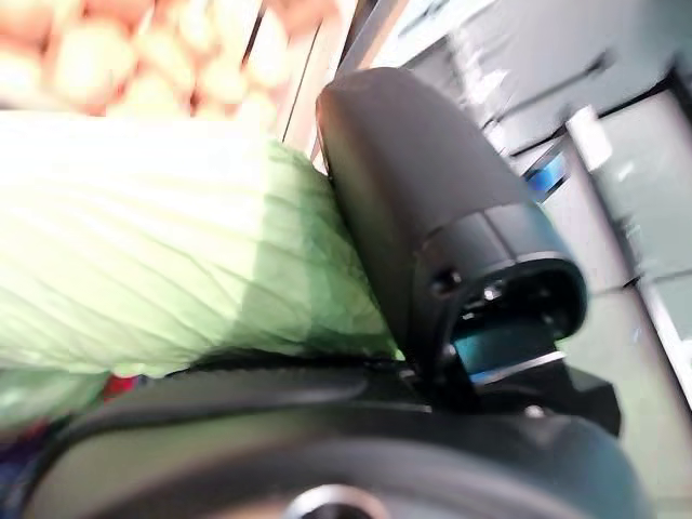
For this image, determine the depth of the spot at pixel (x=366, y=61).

It's about 47.3 cm away.

